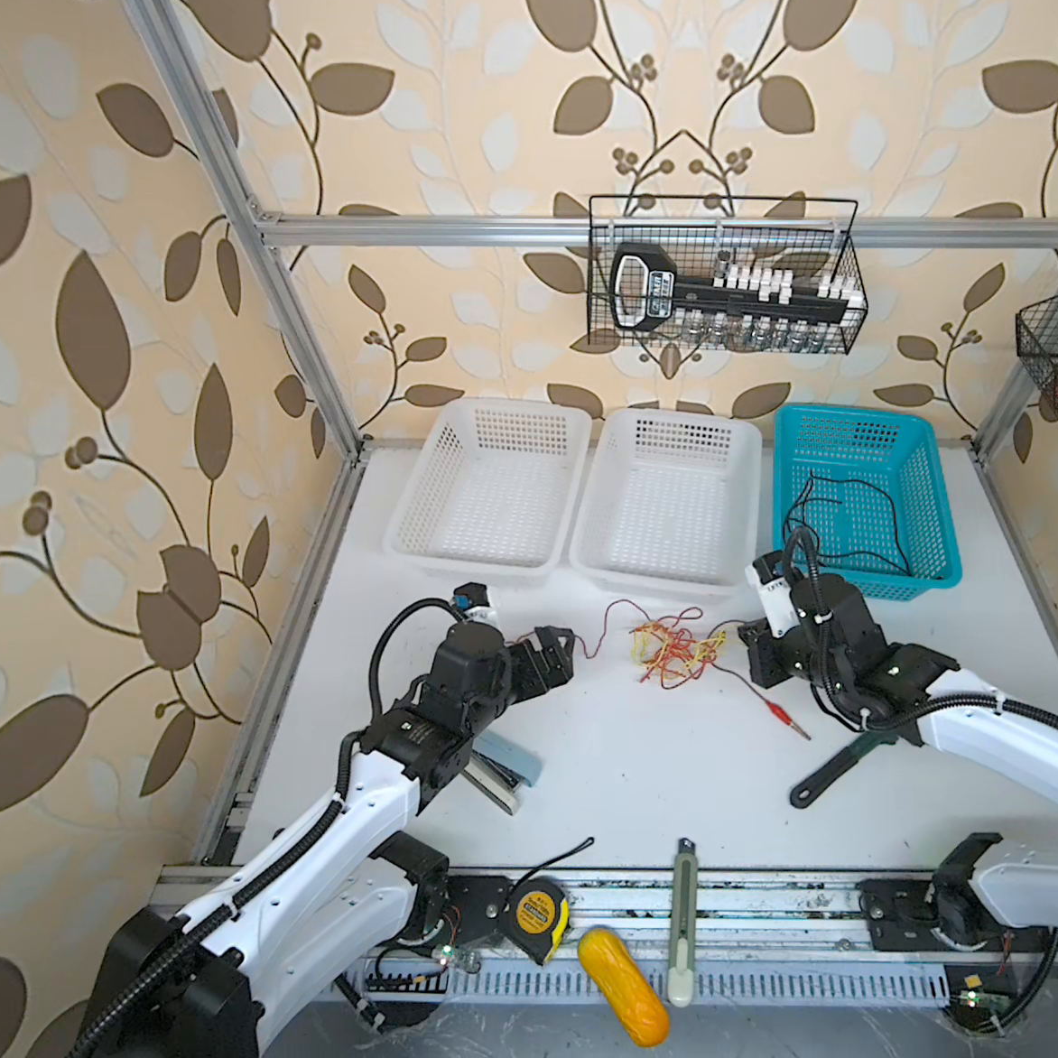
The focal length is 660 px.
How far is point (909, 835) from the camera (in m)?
0.808
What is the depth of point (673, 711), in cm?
89.6
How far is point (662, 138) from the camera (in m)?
0.854
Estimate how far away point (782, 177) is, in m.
0.882
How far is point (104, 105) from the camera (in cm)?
69.4
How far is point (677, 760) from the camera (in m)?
0.866
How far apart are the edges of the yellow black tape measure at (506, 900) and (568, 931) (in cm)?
7.5
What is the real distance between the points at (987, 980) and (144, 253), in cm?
124.0
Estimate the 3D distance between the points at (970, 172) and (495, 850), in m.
1.072
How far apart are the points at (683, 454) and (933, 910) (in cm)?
72.9
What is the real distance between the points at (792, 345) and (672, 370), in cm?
28.0
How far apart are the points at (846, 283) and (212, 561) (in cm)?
89.1
